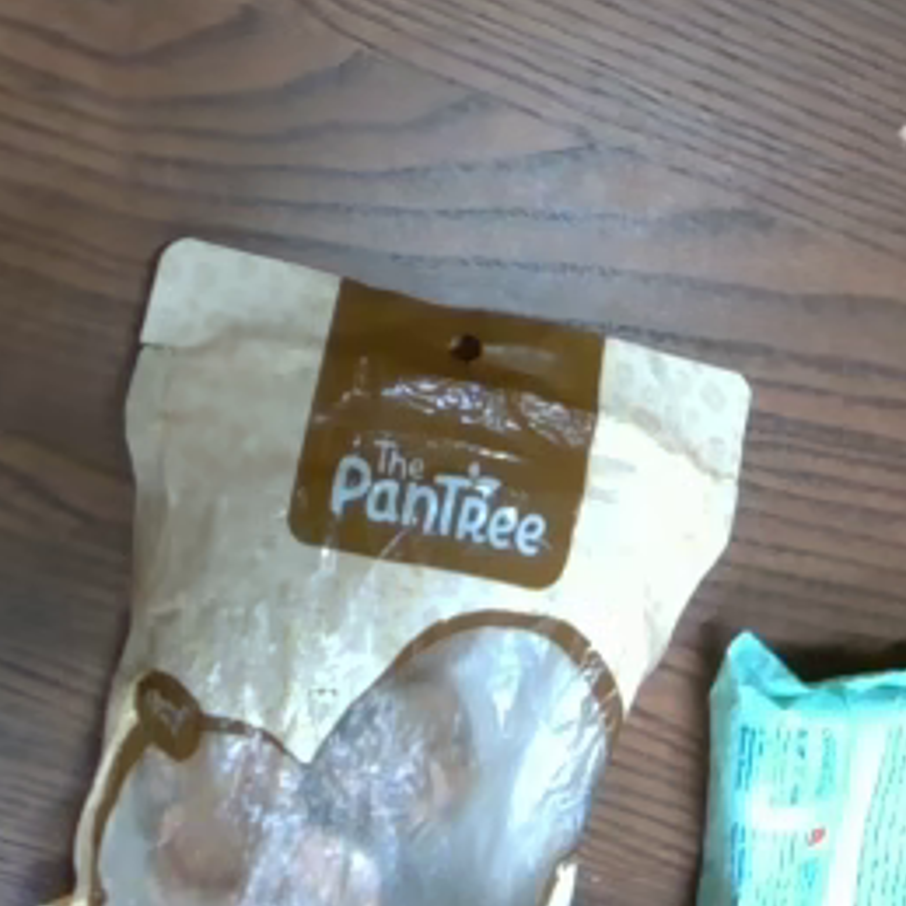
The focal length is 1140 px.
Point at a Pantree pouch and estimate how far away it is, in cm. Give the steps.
Location: (439, 477)
Opposite edges: (135, 605), (630, 699)
Apparent span = √((630 − 135)² + (699 − 605)²) = 504 px
True span ≈ 12.7 cm
Depth = focal length × true span / apparent span = 1140 × 12.7 / 504 = 28.7 cm
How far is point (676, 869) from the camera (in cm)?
31.8
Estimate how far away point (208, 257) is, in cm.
28.4
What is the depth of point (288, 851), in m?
0.268
